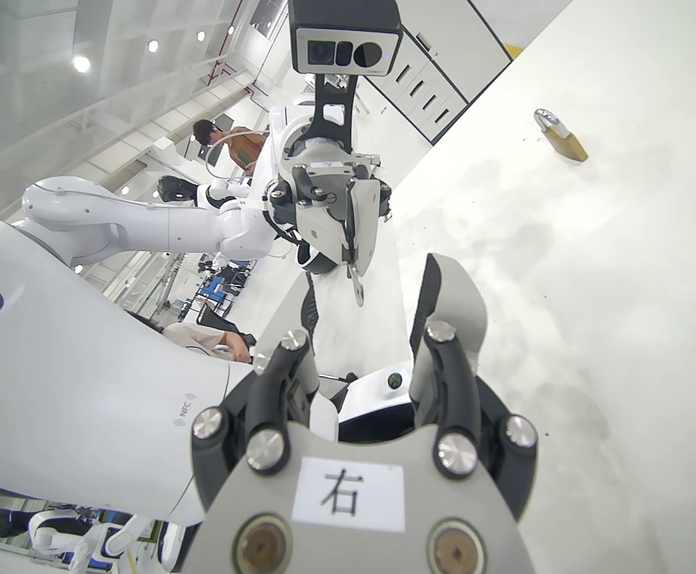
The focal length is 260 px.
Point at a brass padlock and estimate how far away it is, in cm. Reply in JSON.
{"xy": [560, 136], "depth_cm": 24.1}
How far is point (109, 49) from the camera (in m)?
3.084
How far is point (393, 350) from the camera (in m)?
1.606
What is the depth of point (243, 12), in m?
4.676
